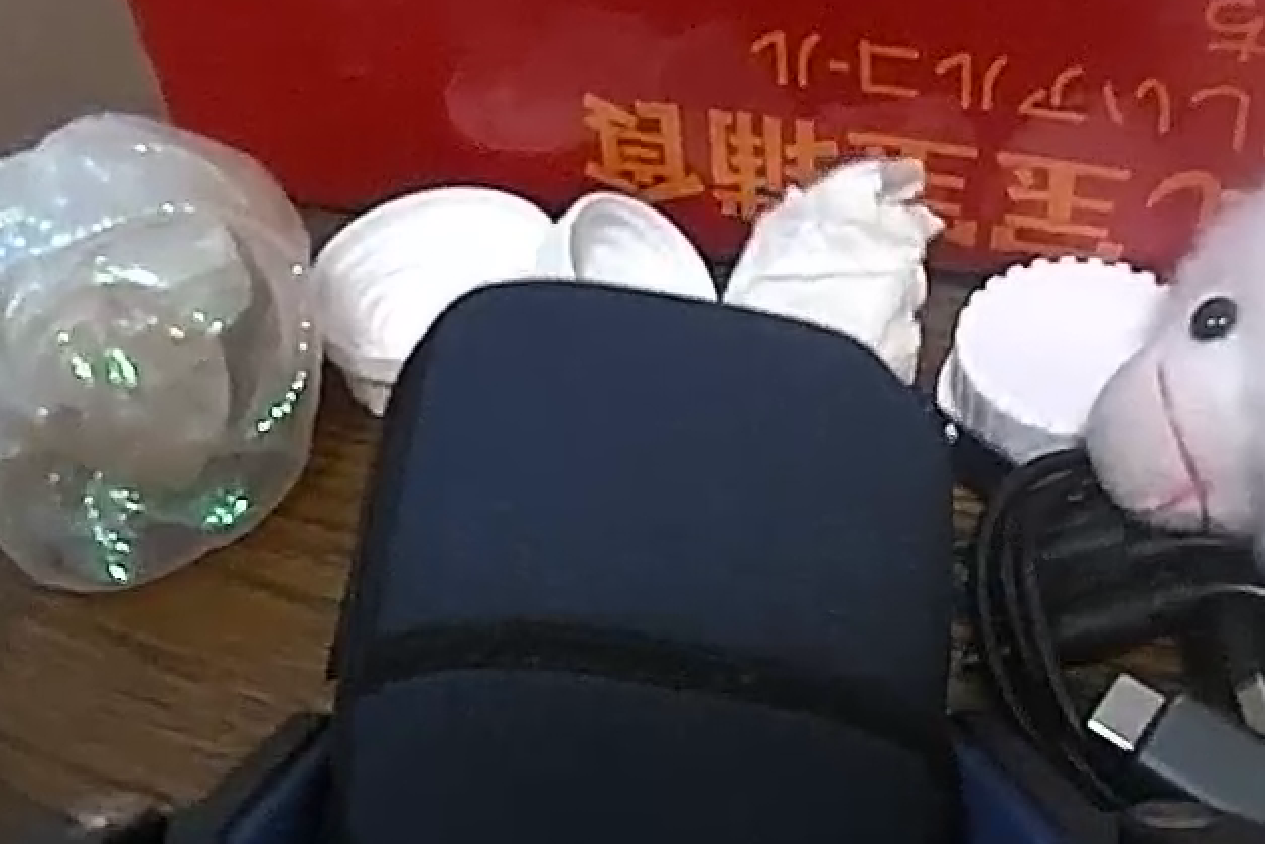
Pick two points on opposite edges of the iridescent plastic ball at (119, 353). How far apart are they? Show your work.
Actual size ~ 7.0 cm
Edges: (108, 590), (131, 114)
Apparent size = sqrt((131 - 108)**2 + (590 - 114)**2) = 477 px
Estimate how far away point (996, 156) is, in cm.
21.3
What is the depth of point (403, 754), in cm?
12.5
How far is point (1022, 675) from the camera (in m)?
0.17
